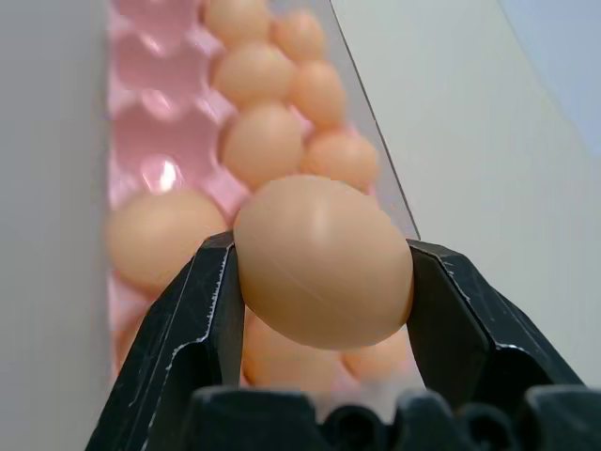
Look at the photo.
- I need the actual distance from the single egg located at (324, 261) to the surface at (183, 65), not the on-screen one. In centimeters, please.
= 17.6
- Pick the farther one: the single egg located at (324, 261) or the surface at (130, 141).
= surface at (130, 141)
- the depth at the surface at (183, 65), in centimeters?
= 20.8
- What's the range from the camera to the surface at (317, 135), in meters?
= 0.225
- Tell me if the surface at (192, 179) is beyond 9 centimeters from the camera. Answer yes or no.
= yes
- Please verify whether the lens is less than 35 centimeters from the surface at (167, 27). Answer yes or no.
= yes
